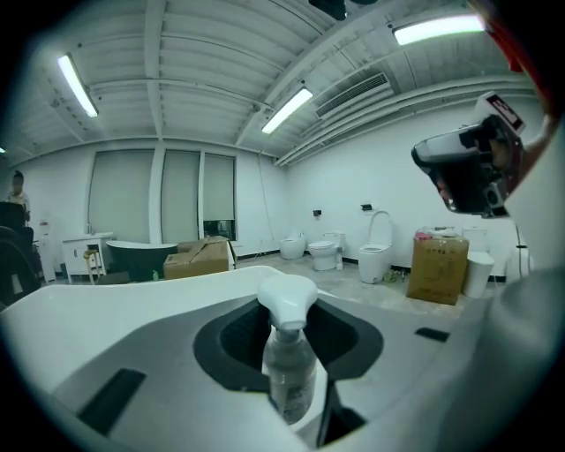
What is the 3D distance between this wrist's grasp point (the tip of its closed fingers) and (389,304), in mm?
1660

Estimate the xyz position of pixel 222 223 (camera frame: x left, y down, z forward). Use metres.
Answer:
(1.446, -0.053, 2.943)

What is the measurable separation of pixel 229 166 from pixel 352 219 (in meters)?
3.054

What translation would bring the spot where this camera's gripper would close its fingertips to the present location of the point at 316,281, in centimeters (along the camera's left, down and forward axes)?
(-47.4, 77.0, 176.7)

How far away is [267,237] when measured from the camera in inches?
138.86

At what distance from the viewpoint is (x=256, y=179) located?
10.971 feet

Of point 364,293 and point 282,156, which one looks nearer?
point 364,293

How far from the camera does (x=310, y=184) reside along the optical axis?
3.217m

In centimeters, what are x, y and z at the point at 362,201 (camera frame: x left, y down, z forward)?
(-144.0, -45.0, 223.5)

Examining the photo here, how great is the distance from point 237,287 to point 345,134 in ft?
10.210

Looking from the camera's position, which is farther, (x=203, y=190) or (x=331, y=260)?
(x=203, y=190)

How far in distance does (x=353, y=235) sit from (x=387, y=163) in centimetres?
143.0

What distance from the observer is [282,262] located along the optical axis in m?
2.884

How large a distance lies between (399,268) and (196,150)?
4.659 meters

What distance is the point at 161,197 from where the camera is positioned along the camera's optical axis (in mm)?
2150

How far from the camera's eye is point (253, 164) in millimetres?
3298

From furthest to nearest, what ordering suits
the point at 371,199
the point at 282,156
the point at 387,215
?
the point at 282,156
the point at 371,199
the point at 387,215

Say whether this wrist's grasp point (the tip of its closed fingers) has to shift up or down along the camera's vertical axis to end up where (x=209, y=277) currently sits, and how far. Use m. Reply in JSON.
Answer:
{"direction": "down", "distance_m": 0.221}

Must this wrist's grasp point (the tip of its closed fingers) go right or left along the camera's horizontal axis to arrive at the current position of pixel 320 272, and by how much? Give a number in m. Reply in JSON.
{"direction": "right", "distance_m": 0.630}

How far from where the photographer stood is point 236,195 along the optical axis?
306.9cm

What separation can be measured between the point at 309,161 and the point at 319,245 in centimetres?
221.2

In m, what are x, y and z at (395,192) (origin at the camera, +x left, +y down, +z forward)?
(-1.794, -0.538, 1.765)

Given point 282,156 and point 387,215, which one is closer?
point 387,215

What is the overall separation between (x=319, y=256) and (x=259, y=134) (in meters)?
2.908

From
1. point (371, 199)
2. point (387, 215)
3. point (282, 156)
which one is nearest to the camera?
point (387, 215)

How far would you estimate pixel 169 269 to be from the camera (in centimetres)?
111.0

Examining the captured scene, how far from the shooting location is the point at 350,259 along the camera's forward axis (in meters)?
2.483
